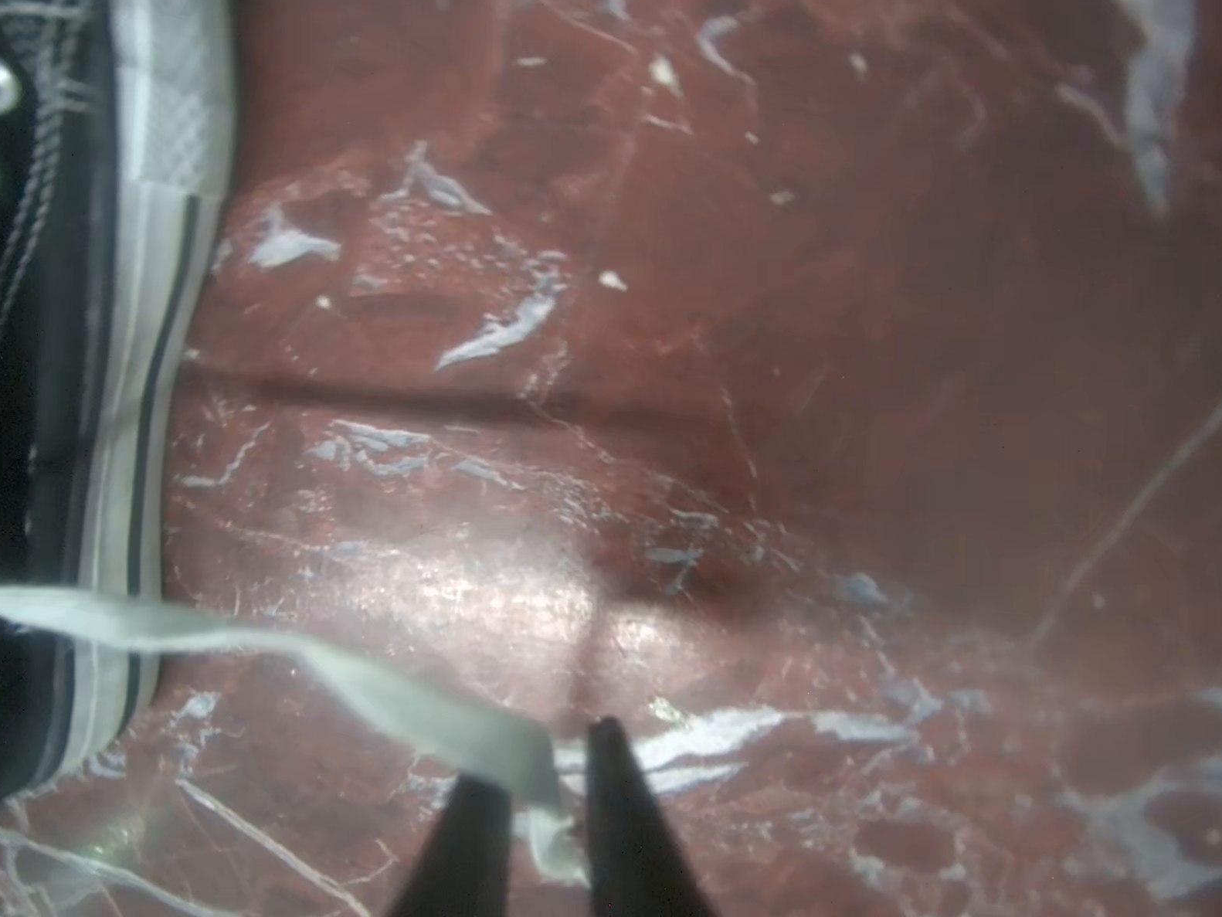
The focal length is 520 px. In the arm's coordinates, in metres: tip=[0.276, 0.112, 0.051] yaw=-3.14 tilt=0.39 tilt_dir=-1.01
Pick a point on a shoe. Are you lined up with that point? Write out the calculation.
Shoe: pixel (42, 185)
Where the gripper would land: (584, 631)
Gap right in the picture ≈ -0.110 m
Gap up in the picture ≈ 0.098 m
Picture right, in the arm's axes = (cos(yaw), sin(yaw)) = (cos(-3.14), sin(-3.14)) = (-1.000, -0.002)
Picture up, in the arm's axes = (-sin(yaw), cos(yaw)) = (0.002, -1.000)
Move = gap right × picture right + gap up × picture up = -0.110 × (-1.000, -0.002) + 0.098 × (0.002, -1.000) = (0.110, -0.098) m
New position = tip + move = (0.276, 0.112) + (0.110, -0.098) = (0.386, 0.014) m
Distance to move = √(0.110² + (-0.098)²) = 0.147 m
Lined up (within 0.02 m)? 0.147 ≥ 0.02, so no
